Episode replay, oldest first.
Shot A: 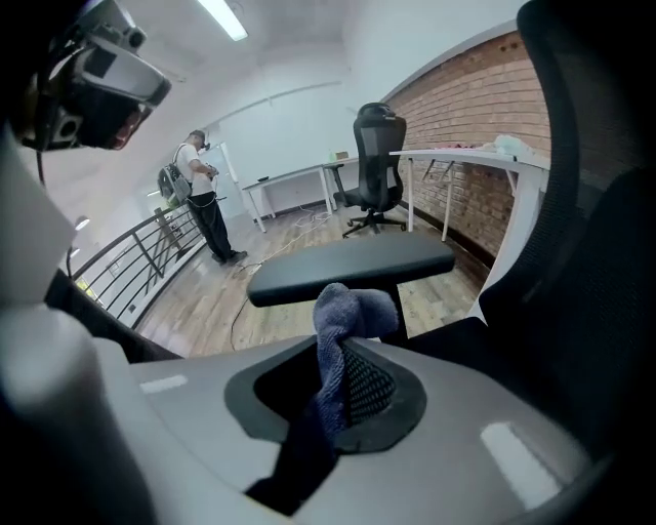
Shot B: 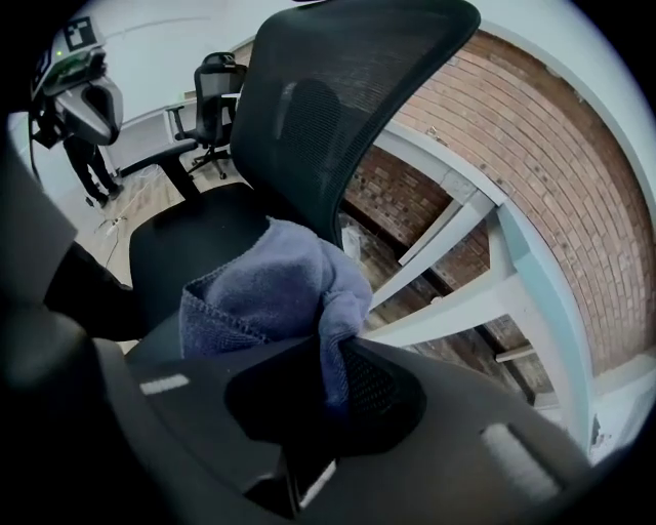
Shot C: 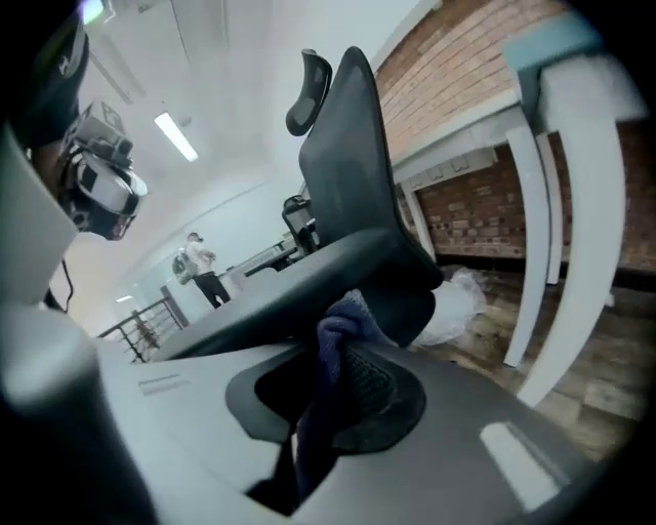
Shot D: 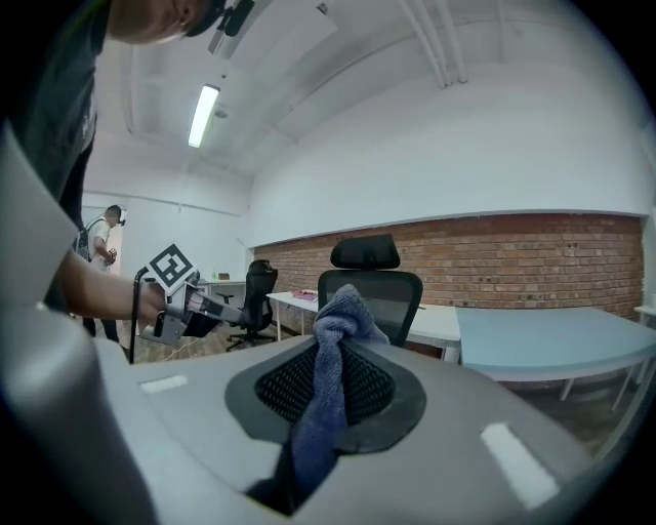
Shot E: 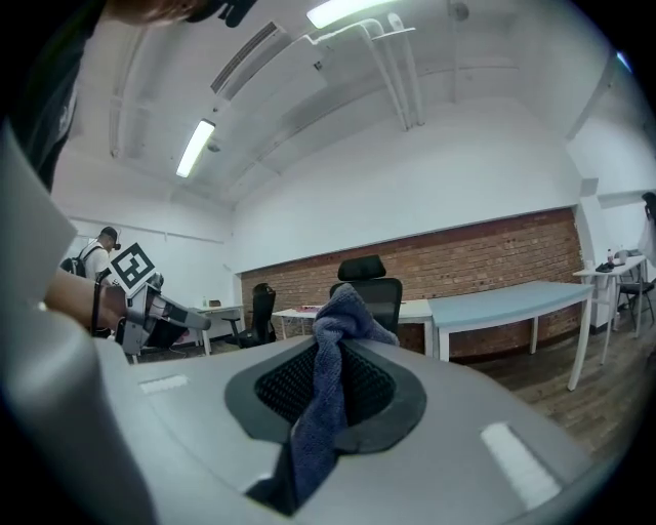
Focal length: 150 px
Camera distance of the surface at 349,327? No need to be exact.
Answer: Roughly 0.1 metres.
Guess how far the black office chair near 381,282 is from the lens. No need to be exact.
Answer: Roughly 1.0 metres.
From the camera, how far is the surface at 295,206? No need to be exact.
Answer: Roughly 2.2 metres.
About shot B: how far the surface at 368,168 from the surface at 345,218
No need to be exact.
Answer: Roughly 0.4 metres.
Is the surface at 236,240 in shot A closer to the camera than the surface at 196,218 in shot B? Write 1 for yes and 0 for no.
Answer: 0
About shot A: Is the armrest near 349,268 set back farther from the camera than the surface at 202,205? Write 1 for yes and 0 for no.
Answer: 0
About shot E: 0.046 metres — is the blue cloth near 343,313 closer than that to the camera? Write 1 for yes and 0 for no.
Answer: 0
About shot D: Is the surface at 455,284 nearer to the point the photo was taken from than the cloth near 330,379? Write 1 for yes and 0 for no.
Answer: 0
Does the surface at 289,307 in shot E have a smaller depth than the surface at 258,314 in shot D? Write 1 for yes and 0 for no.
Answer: 0
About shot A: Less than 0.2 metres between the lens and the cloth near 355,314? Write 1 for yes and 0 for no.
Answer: 1
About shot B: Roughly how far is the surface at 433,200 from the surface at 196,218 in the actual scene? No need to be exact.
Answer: Roughly 1.1 metres.
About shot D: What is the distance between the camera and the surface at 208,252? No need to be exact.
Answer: Roughly 2.6 metres.
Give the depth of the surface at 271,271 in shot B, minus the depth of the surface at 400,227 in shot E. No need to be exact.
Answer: -1.4 metres.
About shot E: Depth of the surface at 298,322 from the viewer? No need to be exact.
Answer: Roughly 2.0 metres.
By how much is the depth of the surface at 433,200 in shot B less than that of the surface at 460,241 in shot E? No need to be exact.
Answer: 0.5 metres.
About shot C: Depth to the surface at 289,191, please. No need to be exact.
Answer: Roughly 3.1 metres.
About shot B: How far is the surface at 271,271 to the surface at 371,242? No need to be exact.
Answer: Roughly 1.1 metres.
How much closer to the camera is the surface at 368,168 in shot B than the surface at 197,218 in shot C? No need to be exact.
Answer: 1.7 metres.
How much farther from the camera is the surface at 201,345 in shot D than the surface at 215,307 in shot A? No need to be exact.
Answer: 0.3 metres.
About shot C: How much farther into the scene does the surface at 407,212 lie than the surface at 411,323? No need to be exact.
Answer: Roughly 0.8 metres.
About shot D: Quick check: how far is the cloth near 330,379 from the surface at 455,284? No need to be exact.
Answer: Roughly 1.3 metres.
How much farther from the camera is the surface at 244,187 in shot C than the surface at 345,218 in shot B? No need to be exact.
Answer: 1.8 metres.
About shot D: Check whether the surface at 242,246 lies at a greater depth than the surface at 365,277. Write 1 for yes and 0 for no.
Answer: 1
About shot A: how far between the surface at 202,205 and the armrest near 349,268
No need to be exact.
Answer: Roughly 1.8 metres.
